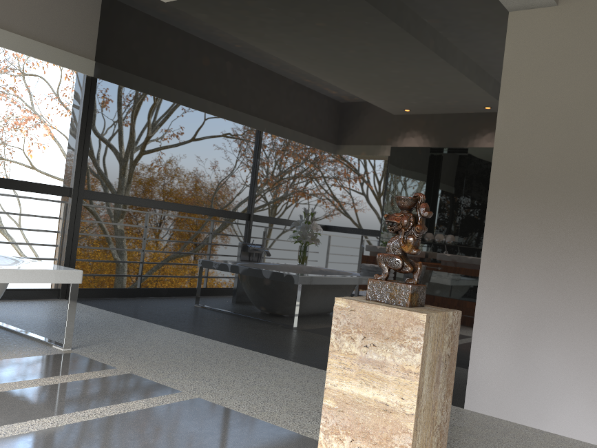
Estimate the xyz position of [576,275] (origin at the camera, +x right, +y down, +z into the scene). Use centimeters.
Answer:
(147, 27, 325)

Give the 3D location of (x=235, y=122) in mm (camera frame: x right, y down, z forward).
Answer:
(-490, -793, 4765)

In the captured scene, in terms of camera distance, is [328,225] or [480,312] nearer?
[480,312]

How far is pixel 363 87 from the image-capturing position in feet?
13.5

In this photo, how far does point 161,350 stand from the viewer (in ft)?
13.5

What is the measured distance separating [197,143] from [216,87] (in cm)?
48

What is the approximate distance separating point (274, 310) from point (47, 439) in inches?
88.1

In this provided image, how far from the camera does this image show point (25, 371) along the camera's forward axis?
321cm

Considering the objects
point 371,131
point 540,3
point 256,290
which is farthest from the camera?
point 256,290

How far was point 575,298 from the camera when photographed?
3.25 meters

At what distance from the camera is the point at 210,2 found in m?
5.04

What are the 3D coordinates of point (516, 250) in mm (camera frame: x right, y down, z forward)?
(1221, 149, 3443)

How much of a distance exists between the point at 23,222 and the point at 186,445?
18.8ft

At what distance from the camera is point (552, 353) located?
329cm

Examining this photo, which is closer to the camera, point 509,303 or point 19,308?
point 509,303

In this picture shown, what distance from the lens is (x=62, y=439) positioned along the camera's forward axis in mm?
2330

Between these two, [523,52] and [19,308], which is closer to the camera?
[523,52]

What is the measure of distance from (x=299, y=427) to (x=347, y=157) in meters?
1.94

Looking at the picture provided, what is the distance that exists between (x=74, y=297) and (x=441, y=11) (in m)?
2.91

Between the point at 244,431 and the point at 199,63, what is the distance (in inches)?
131

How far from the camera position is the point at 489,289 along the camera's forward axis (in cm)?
351

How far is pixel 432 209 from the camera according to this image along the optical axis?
12.3ft

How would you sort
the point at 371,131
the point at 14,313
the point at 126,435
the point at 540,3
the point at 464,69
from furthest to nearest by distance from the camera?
the point at 14,313 > the point at 371,131 > the point at 464,69 > the point at 540,3 > the point at 126,435
